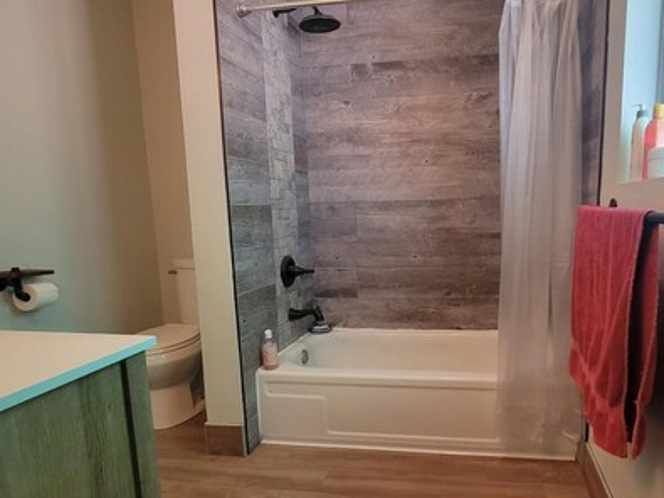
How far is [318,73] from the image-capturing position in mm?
2620

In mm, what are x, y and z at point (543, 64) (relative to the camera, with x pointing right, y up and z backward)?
(896, 765, -1657)

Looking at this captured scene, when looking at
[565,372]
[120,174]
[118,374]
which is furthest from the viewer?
[120,174]

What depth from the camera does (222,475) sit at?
1857 mm

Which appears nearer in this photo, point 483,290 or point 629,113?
point 629,113

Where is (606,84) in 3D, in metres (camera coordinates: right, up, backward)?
(0.99, 0.59, -1.38)

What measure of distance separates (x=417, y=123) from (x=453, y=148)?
10.0 inches

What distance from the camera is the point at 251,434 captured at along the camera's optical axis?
2.01m

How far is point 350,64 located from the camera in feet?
8.35

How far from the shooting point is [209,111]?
1.91 metres

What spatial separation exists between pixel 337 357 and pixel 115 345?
175cm

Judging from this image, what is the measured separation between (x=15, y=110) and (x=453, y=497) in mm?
2517

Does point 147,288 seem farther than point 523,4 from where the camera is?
Yes

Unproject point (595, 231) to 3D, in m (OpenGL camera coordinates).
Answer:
(0.71, 0.05, -1.01)

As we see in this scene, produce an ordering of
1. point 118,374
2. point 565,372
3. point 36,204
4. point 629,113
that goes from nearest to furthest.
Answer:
1. point 118,374
2. point 629,113
3. point 565,372
4. point 36,204

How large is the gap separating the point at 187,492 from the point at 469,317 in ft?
5.44

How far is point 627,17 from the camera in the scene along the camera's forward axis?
121cm

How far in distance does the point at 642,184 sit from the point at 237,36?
1.74 m

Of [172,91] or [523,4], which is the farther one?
[172,91]

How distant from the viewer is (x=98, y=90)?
8.53 ft

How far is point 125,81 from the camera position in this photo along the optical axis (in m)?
2.75

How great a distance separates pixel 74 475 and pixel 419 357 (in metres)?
1.91

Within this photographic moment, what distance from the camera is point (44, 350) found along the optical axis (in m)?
0.90
